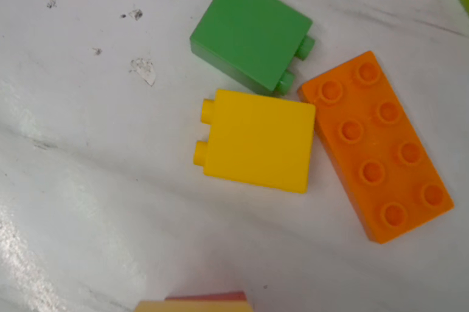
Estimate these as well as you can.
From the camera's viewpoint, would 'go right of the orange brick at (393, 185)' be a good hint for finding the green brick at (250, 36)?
no

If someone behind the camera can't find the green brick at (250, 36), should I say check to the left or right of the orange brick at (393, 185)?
left

